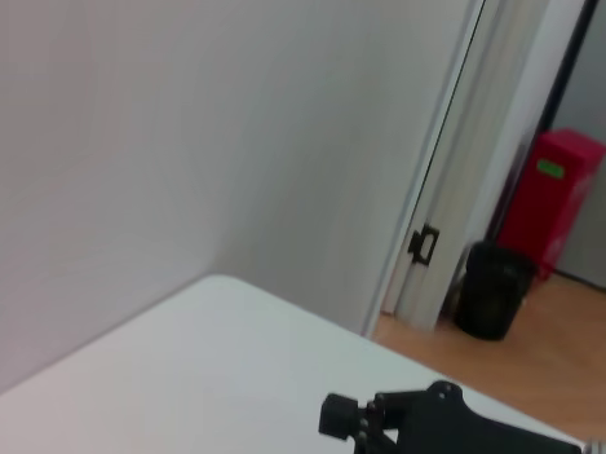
### I'm wondering whether the black bin located at (492, 289) is less wide than 0.09 m. True or false?
false

### Need the black bin located at (492, 289)'s length.
roughly 0.3 m

### Estimate, in the real 3D scene, the distance from the red bin located at (553, 199) to the black bin located at (492, 289).
roughly 0.5 m

### Distance of the red bin located at (553, 199) from the lens?
roughly 2.7 m

